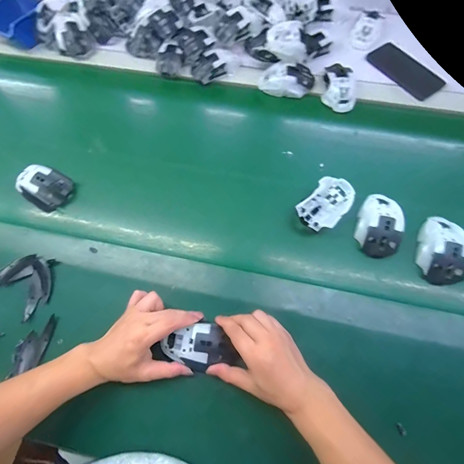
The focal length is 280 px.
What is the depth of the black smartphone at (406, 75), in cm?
59.0
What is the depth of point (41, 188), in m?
0.489
